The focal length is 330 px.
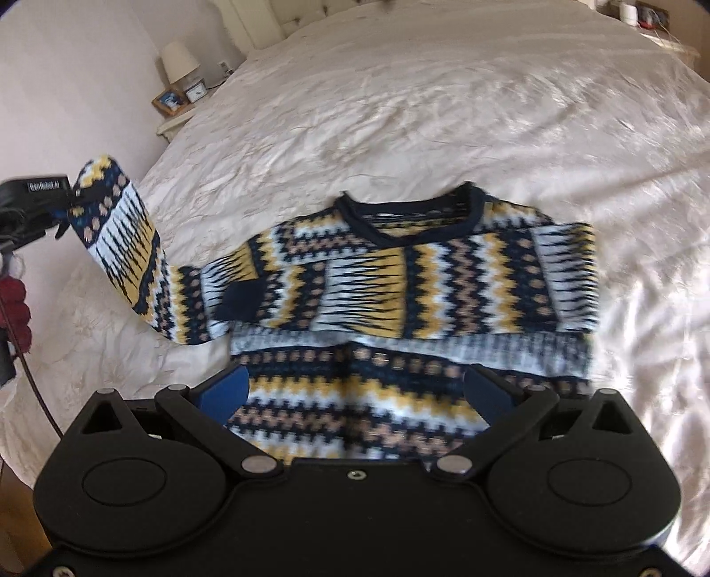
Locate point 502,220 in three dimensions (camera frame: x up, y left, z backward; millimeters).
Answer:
(81, -165, -351)

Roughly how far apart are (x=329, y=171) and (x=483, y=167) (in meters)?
0.247

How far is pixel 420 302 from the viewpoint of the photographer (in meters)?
0.327

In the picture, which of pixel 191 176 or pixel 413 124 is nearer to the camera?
pixel 413 124

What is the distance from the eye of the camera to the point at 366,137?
0.549 meters

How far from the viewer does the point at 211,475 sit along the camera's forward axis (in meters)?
0.051

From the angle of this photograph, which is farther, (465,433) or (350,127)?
(350,127)

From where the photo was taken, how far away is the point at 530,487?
1.80 inches

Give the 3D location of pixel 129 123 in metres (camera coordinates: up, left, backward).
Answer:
(0.936, 1.284, -1.339)

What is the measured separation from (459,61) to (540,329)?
74.8 centimetres

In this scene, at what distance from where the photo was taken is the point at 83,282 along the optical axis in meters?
0.580

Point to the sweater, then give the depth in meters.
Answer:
[400,284], 0.352 meters

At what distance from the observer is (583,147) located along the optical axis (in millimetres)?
382

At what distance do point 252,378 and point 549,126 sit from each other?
0.572 m

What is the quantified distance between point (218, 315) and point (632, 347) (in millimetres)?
477

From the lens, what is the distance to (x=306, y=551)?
1.45 inches

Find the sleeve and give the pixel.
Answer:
[129, 240]

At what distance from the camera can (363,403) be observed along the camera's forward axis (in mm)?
275

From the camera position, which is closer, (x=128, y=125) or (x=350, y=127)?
(x=350, y=127)
